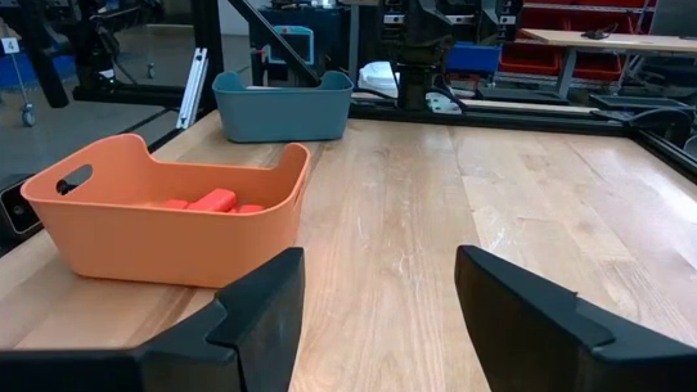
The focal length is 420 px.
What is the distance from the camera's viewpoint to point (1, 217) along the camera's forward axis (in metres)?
0.359

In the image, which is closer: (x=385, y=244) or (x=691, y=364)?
(x=691, y=364)

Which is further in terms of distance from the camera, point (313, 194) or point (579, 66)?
point (579, 66)

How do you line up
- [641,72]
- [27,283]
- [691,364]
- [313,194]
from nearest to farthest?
[691,364] < [27,283] < [313,194] < [641,72]

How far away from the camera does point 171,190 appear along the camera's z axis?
429mm

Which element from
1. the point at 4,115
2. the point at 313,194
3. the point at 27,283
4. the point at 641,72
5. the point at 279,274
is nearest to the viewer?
the point at 279,274

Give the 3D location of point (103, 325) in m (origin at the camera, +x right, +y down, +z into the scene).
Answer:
(-0.171, 0.091, 0.287)

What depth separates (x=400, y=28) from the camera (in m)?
0.543

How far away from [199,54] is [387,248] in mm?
524

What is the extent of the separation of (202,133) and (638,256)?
1.911 ft

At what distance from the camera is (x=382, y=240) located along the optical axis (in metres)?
0.397

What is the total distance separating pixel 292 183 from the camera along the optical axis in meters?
0.403

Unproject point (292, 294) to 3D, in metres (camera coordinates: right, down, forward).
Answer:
(-0.012, 0.021, 0.090)

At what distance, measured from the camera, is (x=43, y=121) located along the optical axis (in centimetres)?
303.4

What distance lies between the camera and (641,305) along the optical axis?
328 mm

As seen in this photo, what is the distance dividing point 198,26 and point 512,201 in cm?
58.0

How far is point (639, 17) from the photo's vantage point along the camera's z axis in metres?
3.318

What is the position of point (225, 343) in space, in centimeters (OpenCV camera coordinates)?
(-1.7, 2.1, 5.8)

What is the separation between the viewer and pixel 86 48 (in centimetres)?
74.7

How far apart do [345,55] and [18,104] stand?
110.94 inches

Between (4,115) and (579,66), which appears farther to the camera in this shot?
(579,66)

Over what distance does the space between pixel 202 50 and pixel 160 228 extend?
1.710 ft

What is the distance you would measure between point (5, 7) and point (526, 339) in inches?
34.44
